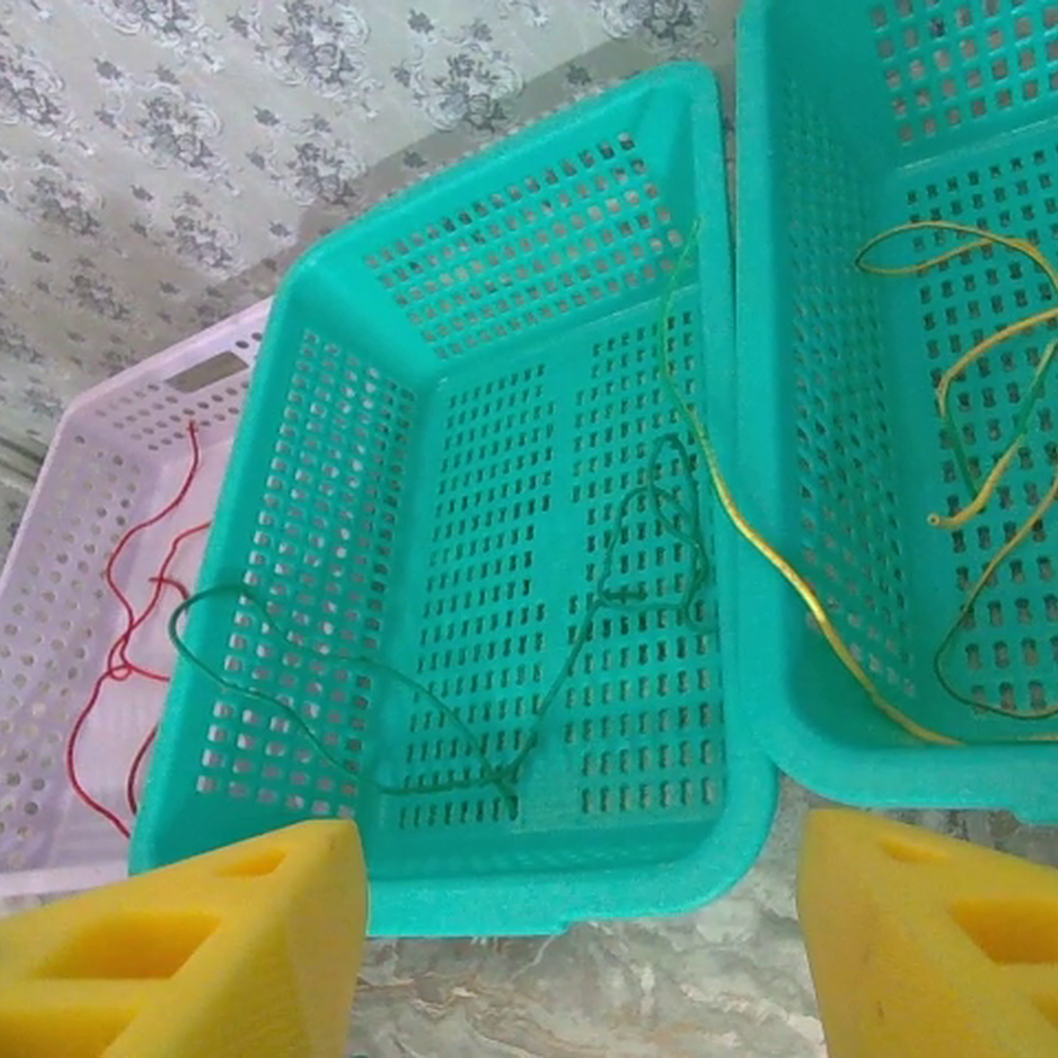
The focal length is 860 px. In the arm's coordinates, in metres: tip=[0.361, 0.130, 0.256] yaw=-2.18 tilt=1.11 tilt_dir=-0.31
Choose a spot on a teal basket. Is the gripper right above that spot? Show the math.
Teal basket: at (459, 408)
Going straight down, the gripper lands at: (975, 1004)
Offset right in the picture ≈ -0.205 m
Offset up in the picture ≈ 0.323 m
Picture right, in the arm's axes = (cos(yaw), sin(yaw)) = (cos(-2.18), sin(-2.18)) = (-0.572, -0.820)
Picture up, in the arm's axes = (-sin(yaw), cos(yaw)) = (0.820, -0.572)
Move = offset right * picture right + offset up * picture up = -0.205 * (-0.572, -0.820) + 0.323 * (0.820, -0.572) = (0.382, -0.017) m
Target = tip + move = (0.361, 0.130) + (0.382, -0.017) = (0.743, 0.113) m
Length of the move = sqrt(0.382^2 + (-0.017)^2) = 0.382 m
Lined up (within 0.02 m)? 0.382 >= 0.02, so no
